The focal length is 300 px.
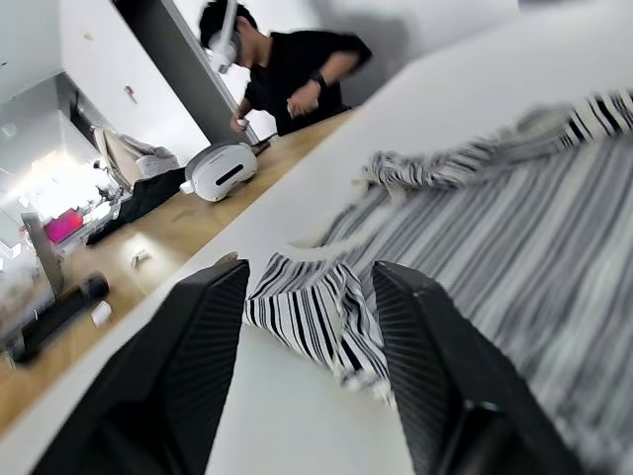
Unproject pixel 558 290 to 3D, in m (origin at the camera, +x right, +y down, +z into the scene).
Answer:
(0.133, 0.019, 0.166)

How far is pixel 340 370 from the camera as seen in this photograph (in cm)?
18.9

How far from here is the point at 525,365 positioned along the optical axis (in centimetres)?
14.5

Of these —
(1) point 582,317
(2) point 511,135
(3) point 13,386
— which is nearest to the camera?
(1) point 582,317

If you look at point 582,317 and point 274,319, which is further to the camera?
point 274,319

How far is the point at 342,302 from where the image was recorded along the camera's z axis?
0.232 m

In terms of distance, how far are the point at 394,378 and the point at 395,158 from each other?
334 mm

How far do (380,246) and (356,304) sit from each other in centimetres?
7.4

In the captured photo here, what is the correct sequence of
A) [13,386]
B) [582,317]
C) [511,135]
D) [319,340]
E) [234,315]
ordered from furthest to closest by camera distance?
[13,386]
[511,135]
[319,340]
[582,317]
[234,315]

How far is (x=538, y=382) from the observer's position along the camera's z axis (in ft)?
0.450

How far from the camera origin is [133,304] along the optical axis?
0.488 m

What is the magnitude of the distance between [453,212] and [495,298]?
0.107 m

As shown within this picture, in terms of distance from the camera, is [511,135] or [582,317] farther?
[511,135]

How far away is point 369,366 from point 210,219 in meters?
0.590

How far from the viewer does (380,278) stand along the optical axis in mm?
96

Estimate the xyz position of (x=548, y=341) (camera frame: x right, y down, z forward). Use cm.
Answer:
(11.4, 4.3, 14.9)

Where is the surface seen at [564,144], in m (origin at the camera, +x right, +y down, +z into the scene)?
(0.213, -0.096, 0.259)

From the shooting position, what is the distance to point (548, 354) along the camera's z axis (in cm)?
14.4

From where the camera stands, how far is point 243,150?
0.706 meters

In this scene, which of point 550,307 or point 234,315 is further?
point 550,307

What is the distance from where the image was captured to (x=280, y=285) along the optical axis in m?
0.306

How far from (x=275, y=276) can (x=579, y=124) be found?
0.313 metres

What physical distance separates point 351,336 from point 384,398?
0.046 meters
